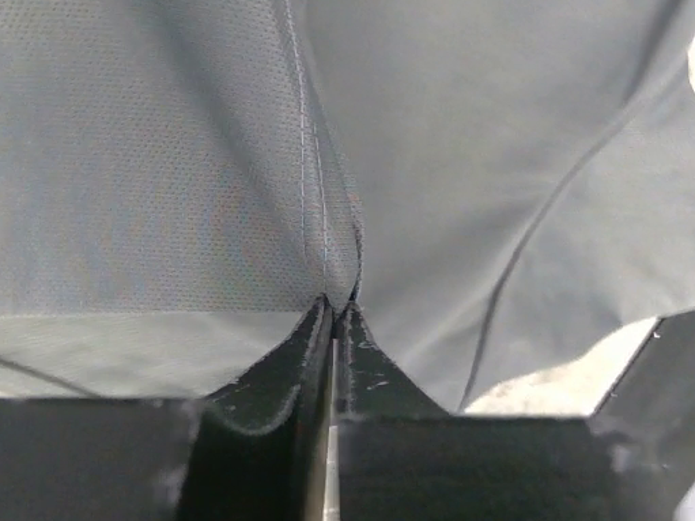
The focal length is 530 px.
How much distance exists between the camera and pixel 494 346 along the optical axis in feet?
0.837

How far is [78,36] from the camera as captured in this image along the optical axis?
150 millimetres

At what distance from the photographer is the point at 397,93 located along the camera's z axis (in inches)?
7.35

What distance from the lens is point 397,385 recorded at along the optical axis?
0.087 m

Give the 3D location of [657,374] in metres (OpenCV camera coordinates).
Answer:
(0.178, 0.065, 0.299)

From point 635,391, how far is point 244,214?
0.838 ft

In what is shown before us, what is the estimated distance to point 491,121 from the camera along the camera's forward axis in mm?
202

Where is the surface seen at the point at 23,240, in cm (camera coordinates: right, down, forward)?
(-10.0, -0.6, 16.6)

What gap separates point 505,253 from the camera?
0.232 meters

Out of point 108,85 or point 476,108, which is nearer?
point 108,85

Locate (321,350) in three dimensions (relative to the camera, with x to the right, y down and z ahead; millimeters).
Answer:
(-5, 18, 106)

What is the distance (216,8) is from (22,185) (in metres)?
0.079

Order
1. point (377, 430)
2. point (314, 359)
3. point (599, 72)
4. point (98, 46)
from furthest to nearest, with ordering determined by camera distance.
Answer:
point (599, 72)
point (98, 46)
point (314, 359)
point (377, 430)

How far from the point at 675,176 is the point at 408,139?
0.138 m

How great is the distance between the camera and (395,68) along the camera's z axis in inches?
7.20

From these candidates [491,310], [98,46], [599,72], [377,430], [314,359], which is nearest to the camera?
[377,430]

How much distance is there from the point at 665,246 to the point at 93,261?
25.6 cm

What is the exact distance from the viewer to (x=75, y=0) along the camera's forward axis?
0.146m

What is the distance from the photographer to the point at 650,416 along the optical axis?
1.032 ft

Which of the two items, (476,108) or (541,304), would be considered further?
(541,304)

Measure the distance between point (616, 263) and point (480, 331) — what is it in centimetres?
7.6

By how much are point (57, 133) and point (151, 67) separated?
35 millimetres

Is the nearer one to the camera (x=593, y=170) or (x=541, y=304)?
(x=593, y=170)
